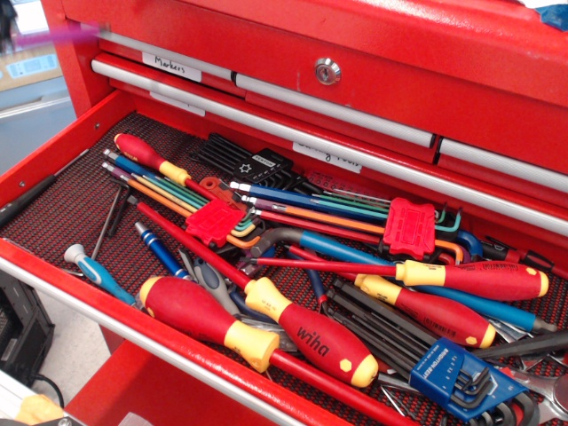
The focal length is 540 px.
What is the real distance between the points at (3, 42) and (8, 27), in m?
0.009
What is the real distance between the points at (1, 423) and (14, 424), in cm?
0.7
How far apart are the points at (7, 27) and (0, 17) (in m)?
0.009
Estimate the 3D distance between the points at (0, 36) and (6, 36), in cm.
0.3
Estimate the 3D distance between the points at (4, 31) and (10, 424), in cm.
22.1
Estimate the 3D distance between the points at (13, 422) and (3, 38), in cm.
21.8
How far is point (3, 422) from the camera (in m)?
0.262
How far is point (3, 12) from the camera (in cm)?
31.1
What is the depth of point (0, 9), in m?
0.312
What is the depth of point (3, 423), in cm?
26.2
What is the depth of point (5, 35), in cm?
32.2
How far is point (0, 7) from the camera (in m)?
0.313
